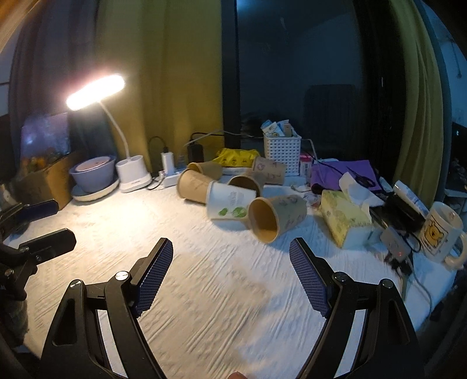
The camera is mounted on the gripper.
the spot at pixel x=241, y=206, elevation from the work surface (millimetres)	39
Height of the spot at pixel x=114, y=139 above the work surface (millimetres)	150
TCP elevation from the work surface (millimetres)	113
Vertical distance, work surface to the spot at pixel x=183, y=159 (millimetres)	51
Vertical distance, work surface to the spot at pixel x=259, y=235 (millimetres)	0
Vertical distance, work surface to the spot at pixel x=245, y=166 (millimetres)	25
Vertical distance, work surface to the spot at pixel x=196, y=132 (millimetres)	129
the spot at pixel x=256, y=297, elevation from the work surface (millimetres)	0
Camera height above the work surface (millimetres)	206
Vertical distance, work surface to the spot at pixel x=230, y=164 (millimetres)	32
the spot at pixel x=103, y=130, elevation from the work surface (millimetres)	188
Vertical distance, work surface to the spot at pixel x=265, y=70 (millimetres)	335
